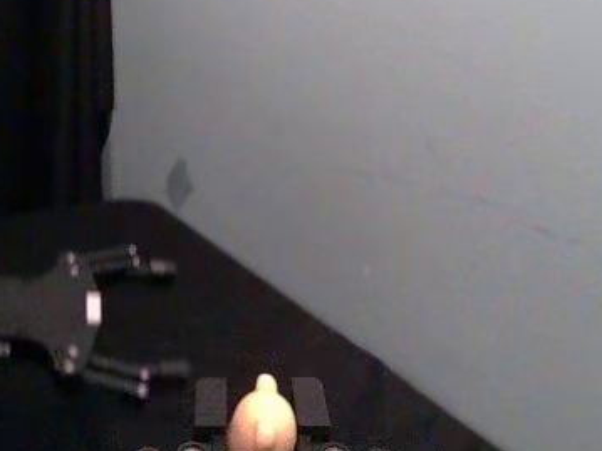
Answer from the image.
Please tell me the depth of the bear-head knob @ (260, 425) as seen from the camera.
Around 146 mm.
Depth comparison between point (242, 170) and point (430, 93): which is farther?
Point (242, 170).
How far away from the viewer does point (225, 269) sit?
Around 745 mm.
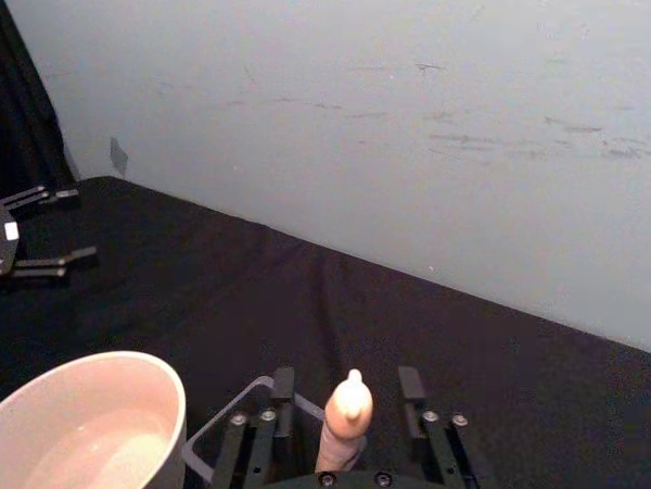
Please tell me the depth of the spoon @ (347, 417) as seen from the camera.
Around 142 mm.
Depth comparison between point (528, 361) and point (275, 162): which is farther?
Point (275, 162).
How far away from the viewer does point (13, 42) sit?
Around 789 mm.
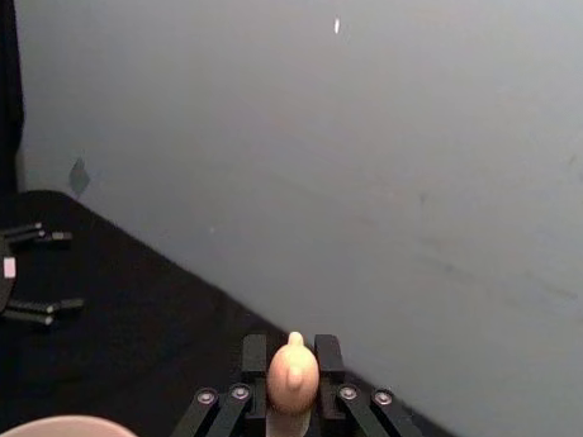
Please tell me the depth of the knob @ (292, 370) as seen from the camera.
Around 147 mm.
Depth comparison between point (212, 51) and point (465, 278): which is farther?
Point (212, 51).
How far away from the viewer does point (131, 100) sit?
Around 714 mm.
